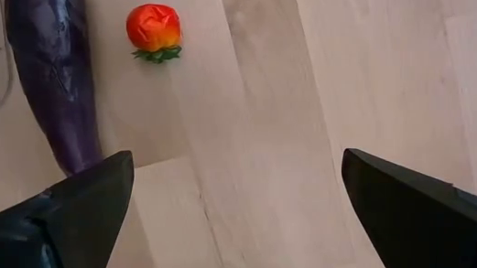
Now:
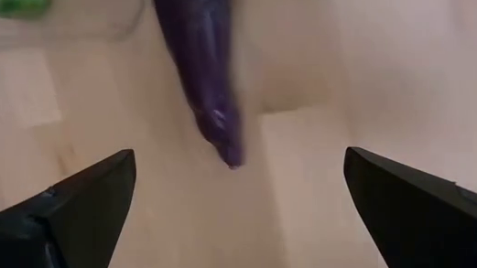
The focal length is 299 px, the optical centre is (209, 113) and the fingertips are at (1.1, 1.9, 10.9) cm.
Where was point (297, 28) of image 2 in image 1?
[149, 103]
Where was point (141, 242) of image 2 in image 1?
out of view
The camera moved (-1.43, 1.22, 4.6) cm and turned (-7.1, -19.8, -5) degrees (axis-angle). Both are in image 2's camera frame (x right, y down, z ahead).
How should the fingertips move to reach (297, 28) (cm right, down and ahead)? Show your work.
In image 1: (149, 103)
Lens distortion: small
With the camera's turn undone = (149, 103) rotated by (7.1, 19.8, 5) degrees = (256, 65)
Shift in x = 256 − 297 = -41 px
Pixels from centre = 256 − 209 = 47 px
Depth = (focal length × move right − pixels from centre × move ahead) / shift = (299 × (-1.43) − 47 × 4.6) / (-41) = (-427.57 − 216.2) / (-41) = -643.77 / (-41) = 15.7 cm
Right of the camera = (x − centre x) × depth / focal length = (297 − 209) × 15.7 / 299 = 4.6 cm
Down from the camera = (y − centre y) × depth / focal length = (28 − 113) × 15.7 / 299 = -4.5 cm
From the fingertips = (right, down, depth) − fingertips = (4.6, -4.5, 15.7) − (1.1, 1.9, 10.9) = (3.5, -6.4, 4.8) cm
Between the fingers? no
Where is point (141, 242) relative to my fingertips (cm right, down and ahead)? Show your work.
In image 1: out of view, so can't triangulate
Depth by eye ≈ 22.2 cm
Right of the camera = (x − centre x) × depth / focal length = (141 − 209) × 22.2 / 299 = -5.0 cm
Down from the camera = (y − centre y) × depth / focal length = (242 − 113) × 22.2 / 299 = 9.6 cm
From the fingertips = (right, down, depth) − fingertips = (-5.0, 9.6, 22.2) − (1.1, 1.9, 10.9) = (-6.1, 7.7, 11.3) cm
Between the fingers? no
